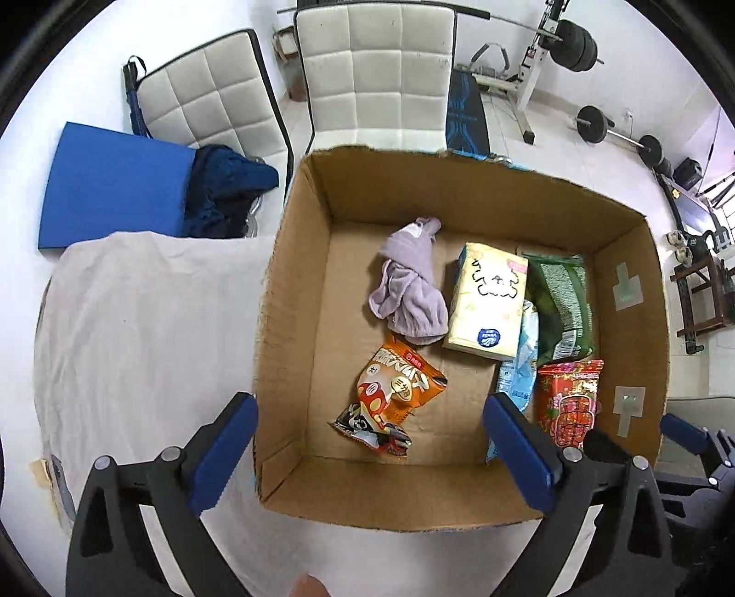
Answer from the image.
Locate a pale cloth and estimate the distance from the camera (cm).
(137, 331), 26.9 centimeters

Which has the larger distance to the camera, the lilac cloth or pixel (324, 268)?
pixel (324, 268)

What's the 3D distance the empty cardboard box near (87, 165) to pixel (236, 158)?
can't see any empty cardboard box

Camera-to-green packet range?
approx. 20.9 centimeters

